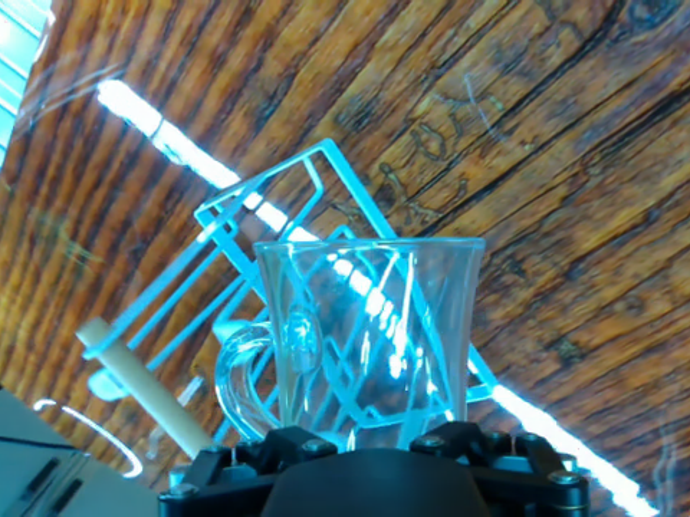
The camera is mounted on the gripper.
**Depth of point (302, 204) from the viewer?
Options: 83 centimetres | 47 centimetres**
47 centimetres

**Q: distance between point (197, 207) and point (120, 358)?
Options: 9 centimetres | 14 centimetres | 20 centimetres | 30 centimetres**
20 centimetres

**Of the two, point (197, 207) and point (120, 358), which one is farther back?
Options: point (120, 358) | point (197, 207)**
point (197, 207)

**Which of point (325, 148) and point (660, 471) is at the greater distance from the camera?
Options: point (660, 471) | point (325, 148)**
point (660, 471)

